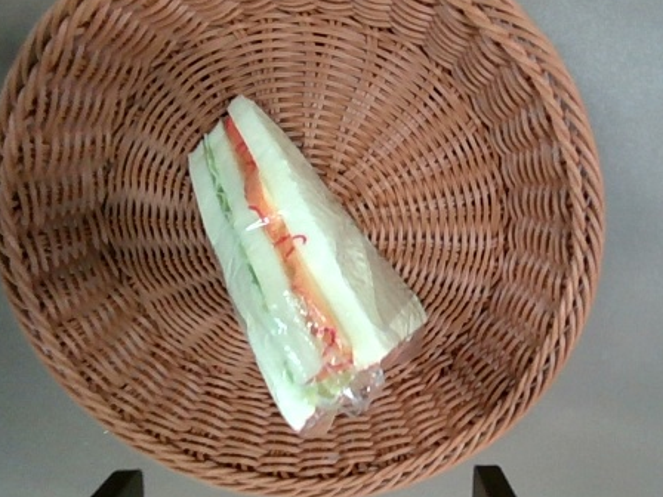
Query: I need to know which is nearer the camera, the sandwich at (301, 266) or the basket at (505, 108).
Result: The sandwich.
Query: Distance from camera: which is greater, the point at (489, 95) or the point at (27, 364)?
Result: The point at (27, 364).
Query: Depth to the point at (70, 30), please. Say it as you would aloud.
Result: Twenty-five centimetres.
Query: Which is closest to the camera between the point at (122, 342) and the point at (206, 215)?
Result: The point at (206, 215).
